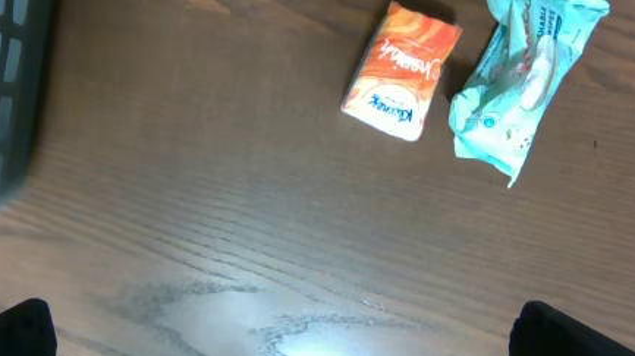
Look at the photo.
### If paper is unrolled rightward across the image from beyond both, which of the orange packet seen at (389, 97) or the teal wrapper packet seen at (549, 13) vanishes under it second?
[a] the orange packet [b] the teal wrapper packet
b

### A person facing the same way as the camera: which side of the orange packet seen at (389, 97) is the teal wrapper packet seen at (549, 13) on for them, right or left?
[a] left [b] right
b

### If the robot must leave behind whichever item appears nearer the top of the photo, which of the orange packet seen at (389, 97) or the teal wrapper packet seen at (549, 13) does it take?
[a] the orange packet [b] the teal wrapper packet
a

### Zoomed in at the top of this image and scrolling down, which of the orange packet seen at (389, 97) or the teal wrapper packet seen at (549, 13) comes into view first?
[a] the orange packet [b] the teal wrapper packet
b

